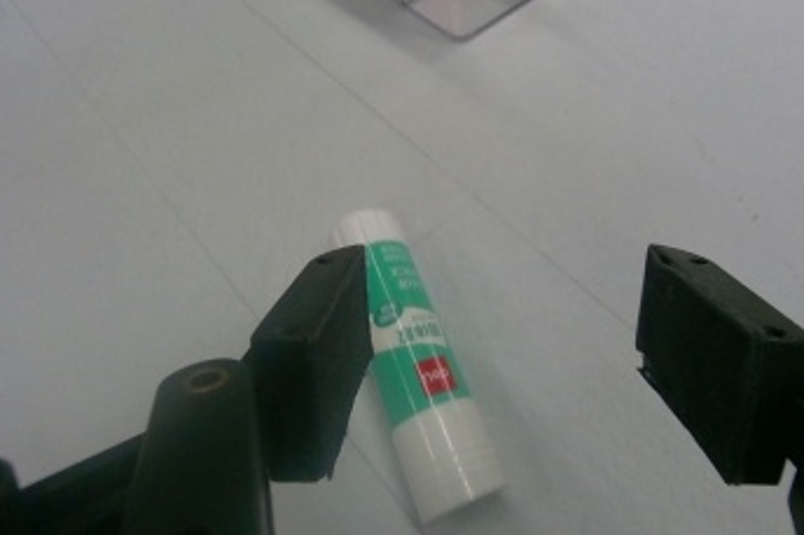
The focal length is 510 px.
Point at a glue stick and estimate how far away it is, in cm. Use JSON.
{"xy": [440, 442], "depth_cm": 15.1}
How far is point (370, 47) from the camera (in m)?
0.25
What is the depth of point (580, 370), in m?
0.17
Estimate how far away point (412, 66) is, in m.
0.24
